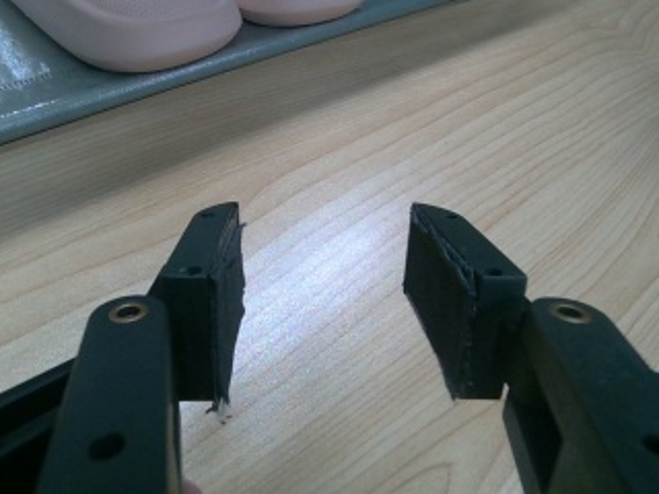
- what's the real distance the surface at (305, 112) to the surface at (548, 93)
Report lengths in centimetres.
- roughly 16.7 cm
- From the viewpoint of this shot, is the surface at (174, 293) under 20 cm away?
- yes
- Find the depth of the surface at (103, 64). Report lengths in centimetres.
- roughly 18.8 cm
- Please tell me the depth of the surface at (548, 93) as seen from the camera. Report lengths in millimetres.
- roughly 292 mm
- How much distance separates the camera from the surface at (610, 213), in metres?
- roughly 0.245 m
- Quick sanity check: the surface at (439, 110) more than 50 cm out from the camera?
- no
